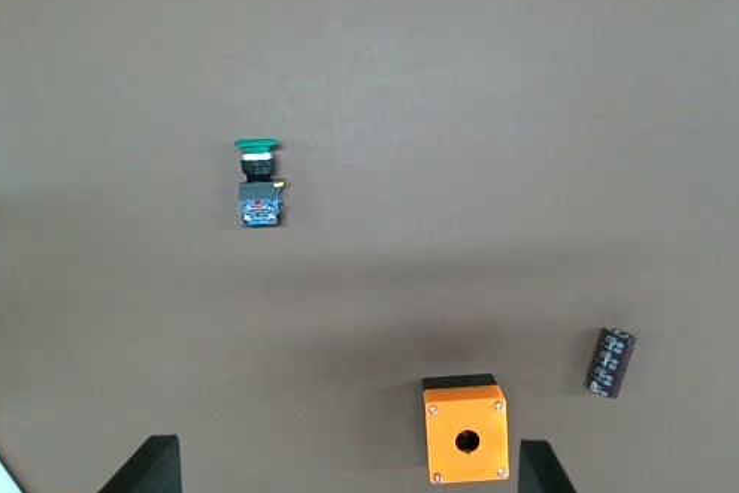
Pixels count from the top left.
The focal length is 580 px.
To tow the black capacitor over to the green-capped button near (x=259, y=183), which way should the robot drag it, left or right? left
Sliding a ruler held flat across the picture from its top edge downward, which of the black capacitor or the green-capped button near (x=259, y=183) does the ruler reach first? the green-capped button
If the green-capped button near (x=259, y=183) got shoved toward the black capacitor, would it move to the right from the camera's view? yes
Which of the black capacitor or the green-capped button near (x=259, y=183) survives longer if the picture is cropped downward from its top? the black capacitor
